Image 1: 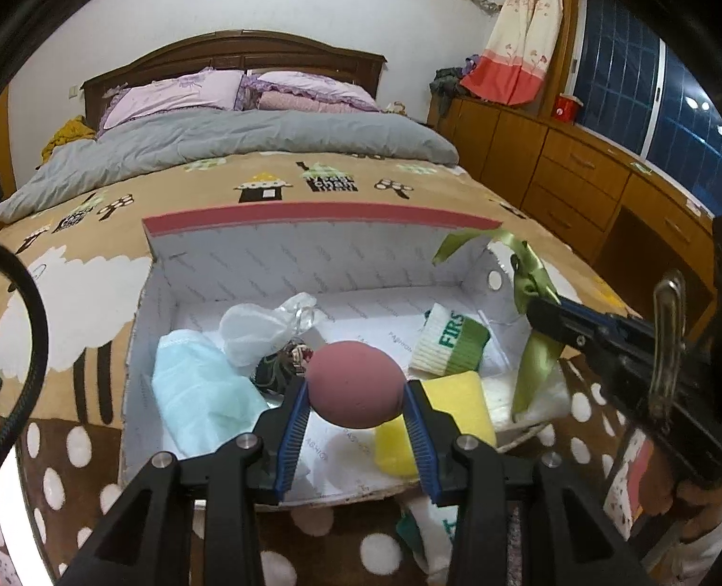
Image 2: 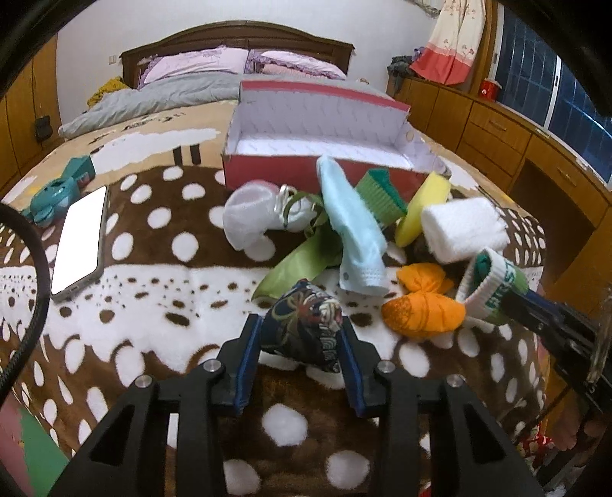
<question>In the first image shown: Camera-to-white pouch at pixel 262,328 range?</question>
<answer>157 mm</answer>
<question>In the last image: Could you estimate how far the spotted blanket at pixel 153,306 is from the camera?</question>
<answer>147 mm</answer>
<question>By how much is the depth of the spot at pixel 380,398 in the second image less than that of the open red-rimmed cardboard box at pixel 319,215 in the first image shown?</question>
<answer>126 mm</answer>
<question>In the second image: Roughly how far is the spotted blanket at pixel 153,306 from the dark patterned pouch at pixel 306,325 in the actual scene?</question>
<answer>118 mm</answer>
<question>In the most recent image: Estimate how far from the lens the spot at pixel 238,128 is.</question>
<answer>292 mm</answer>
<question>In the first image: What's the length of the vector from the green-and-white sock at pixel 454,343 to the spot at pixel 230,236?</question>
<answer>175 mm</answer>
